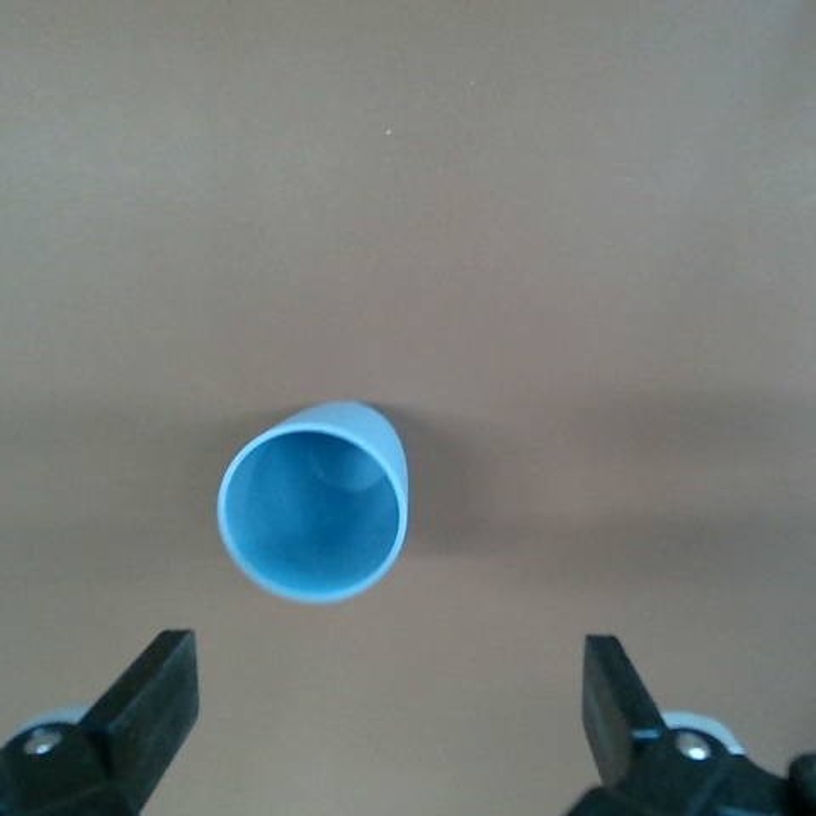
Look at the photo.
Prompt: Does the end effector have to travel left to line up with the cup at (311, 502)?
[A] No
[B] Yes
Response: [B]

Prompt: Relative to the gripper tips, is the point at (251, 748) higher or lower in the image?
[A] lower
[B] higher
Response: [A]

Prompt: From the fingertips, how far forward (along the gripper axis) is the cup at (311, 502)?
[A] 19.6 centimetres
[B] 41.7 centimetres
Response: [A]

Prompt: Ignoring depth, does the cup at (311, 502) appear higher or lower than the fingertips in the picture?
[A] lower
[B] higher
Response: [B]

